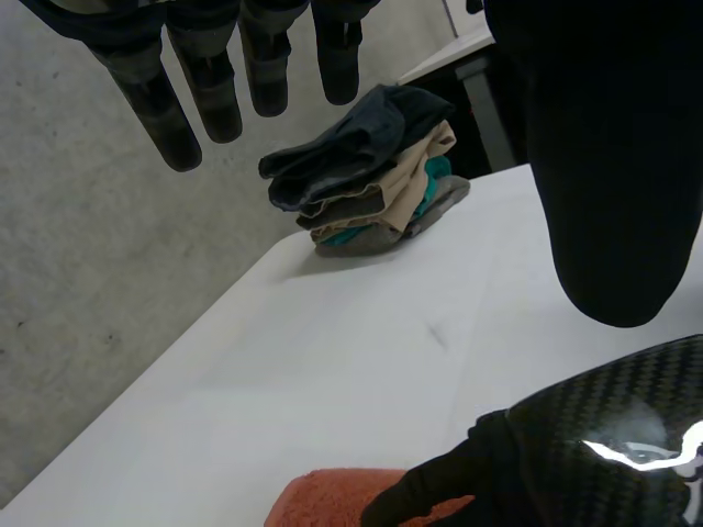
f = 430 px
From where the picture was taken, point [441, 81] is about 171.7 cm away.
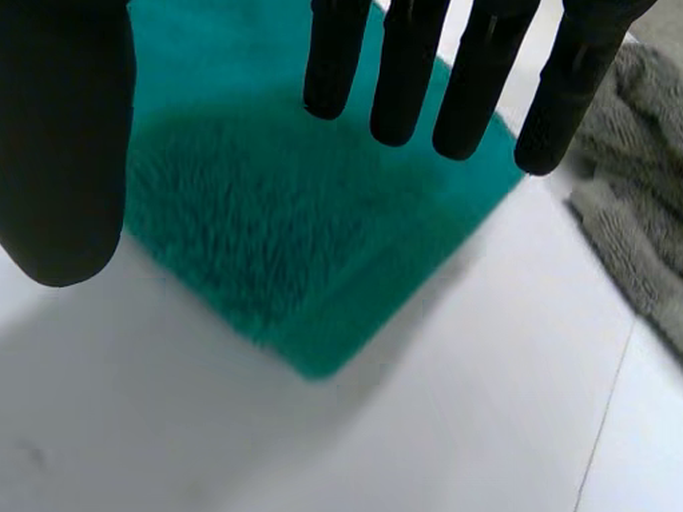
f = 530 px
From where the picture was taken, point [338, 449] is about 13.7 cm away.
